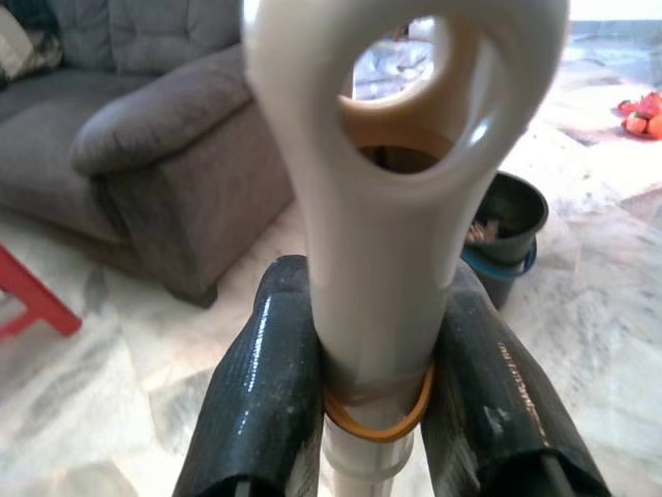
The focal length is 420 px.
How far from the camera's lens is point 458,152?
7.0cm

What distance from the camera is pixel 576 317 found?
97.3cm

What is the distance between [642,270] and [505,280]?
18.29 inches

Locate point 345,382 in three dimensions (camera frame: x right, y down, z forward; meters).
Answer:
(0.002, 0.022, 0.068)

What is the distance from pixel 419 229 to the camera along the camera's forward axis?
73mm

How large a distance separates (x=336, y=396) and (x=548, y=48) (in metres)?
0.07

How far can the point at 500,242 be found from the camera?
80.3 cm

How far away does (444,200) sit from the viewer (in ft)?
0.23

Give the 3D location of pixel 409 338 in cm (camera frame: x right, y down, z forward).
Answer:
(1.1, 1.4, 6.3)

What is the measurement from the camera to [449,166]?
7.0cm

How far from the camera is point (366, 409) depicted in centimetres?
7.1

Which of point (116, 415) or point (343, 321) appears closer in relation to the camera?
point (343, 321)

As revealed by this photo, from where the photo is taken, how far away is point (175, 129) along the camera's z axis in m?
0.81

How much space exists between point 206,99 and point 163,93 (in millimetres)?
85

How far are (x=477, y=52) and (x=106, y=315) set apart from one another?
4.097 ft

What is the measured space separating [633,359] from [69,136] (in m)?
1.34

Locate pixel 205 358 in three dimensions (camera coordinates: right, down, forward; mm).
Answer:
(-303, 264, 982)

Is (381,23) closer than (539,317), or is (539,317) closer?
(381,23)

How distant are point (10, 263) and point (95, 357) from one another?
0.931 feet

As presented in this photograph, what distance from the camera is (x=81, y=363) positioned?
1.00m

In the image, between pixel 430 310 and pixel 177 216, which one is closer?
pixel 430 310
